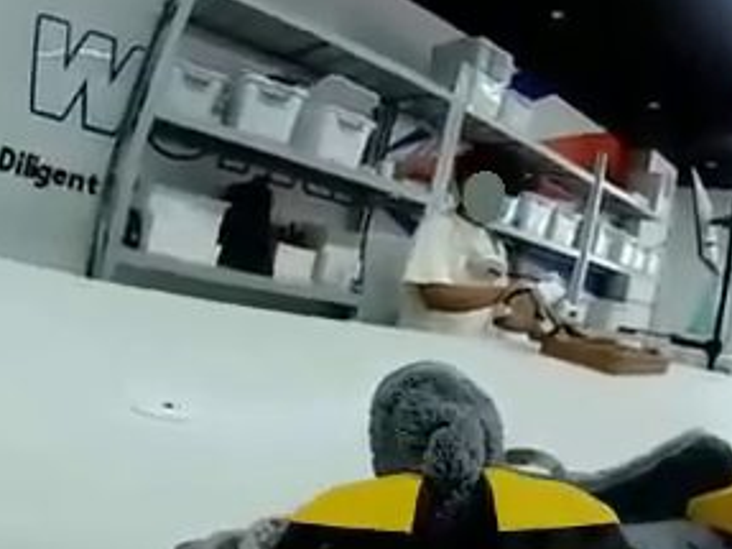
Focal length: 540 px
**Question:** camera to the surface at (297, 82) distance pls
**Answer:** 2.584 meters or so.

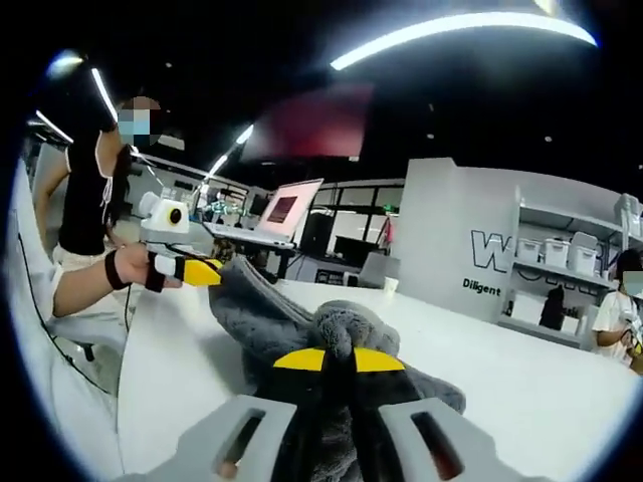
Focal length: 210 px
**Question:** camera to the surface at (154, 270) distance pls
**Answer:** 0.221 meters or so.

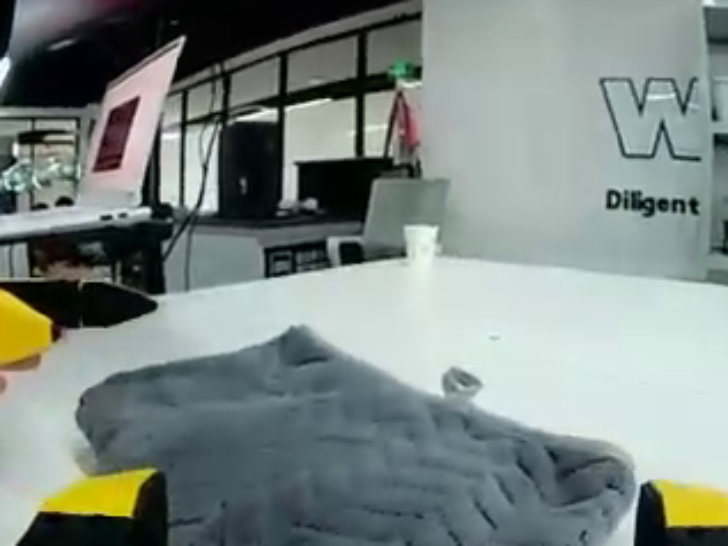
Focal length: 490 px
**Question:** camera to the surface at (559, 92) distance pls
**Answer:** 2.441 meters or so.

